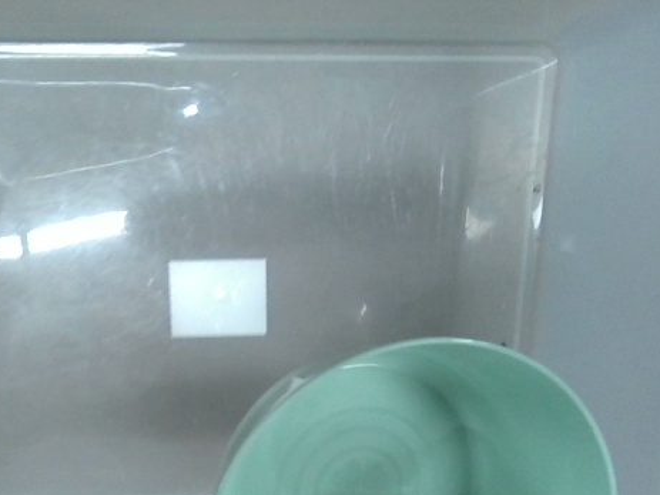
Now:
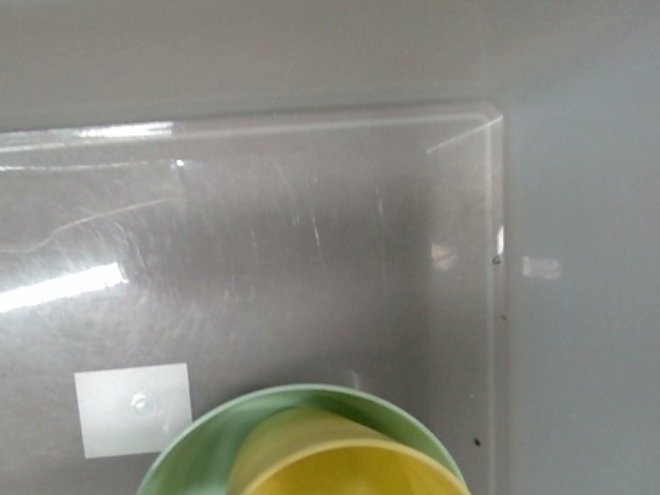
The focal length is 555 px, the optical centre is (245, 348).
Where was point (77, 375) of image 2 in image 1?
[171, 264]
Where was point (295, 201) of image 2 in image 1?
[372, 124]
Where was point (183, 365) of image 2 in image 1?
[262, 262]
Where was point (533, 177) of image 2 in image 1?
[578, 117]
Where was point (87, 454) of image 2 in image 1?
[174, 333]
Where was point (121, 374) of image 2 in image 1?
[209, 265]
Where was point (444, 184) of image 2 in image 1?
[499, 119]
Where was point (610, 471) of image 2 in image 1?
[618, 363]
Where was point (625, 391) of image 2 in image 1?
[638, 296]
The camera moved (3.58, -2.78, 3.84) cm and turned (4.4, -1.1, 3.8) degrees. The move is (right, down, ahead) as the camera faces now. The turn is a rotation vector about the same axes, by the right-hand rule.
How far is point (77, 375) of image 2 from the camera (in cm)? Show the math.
In image 1: (171, 264)
Lens distortion: small
Corrected for the turn = (171, 264) rotated by (-4.4, 1.1, -3.8) degrees = (178, 312)
Disparity in x = 178 - 77 = 101 px
Pixels from centre = 178 - 245 = -67 px
Depth = (focal length · move right - pixels from centre · move ahead) / disparity = (555 · 3.58 - (-67) · 3.84) / 101 = (1986.9 - (-257.28)) / 101 = 2244.18 / 101 = 22.2 cm
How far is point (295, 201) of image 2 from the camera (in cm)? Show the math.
In image 1: (372, 124)
Lens distortion: small
Corrected for the turn = (372, 124) rotated by (-4.4, 1.1, -3.8) degrees = (366, 163)
Disparity in x = 366 - 295 = 71 px
Pixels from centre = 366 - 245 = 121 px
Depth = (focal length · move right - pixels from centre · move ahead) / disparity = (555 · 3.58 - 121 · 3.84) / 71 = (1986.9 - 464.64) / 71 = 1522.26 / 71 = 21.4 cm
